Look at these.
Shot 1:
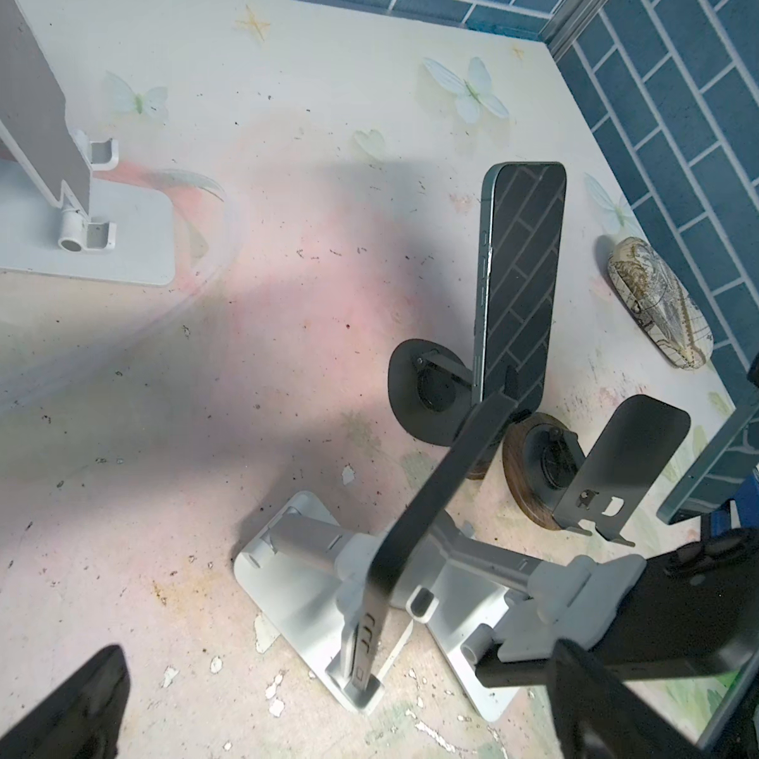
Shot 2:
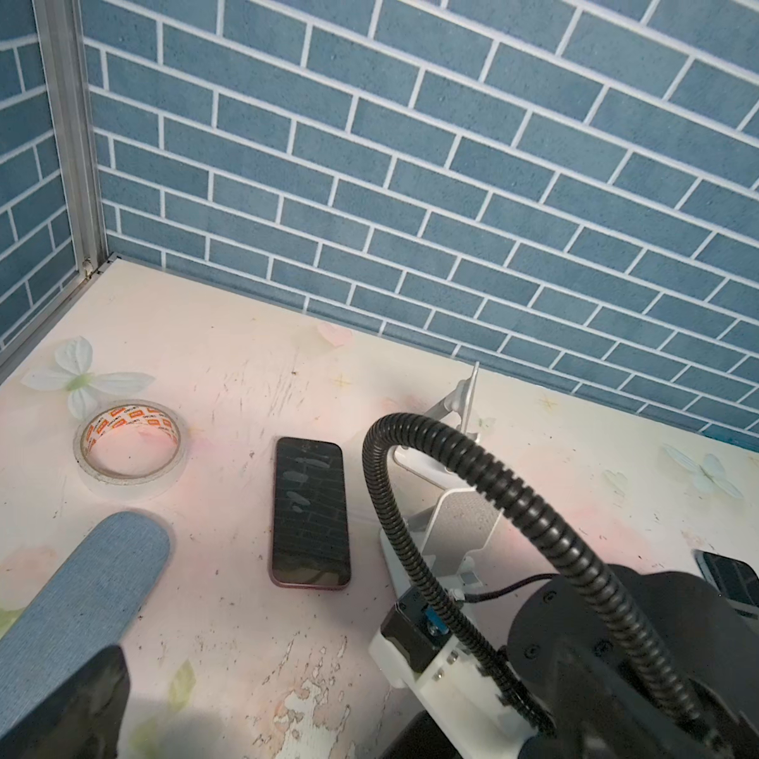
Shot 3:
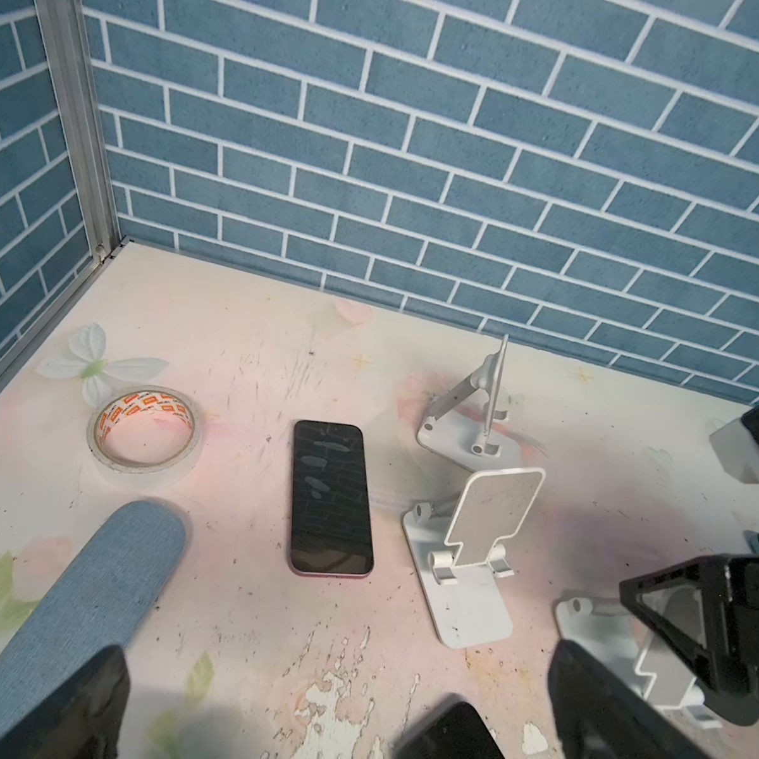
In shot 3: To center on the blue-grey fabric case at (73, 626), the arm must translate left.
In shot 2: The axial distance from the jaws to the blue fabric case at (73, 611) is 0.139 meters.
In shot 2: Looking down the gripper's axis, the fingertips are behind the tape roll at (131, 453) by 0.288 meters.
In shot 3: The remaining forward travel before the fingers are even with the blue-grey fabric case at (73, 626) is 0.124 meters.
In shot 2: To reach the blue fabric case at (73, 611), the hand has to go left.
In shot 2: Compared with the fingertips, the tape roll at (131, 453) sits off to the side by 0.188 meters left.
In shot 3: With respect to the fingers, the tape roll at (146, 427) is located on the left.
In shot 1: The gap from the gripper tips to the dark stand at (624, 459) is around 0.291 meters.
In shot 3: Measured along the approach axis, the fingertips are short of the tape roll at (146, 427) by 0.296 meters.
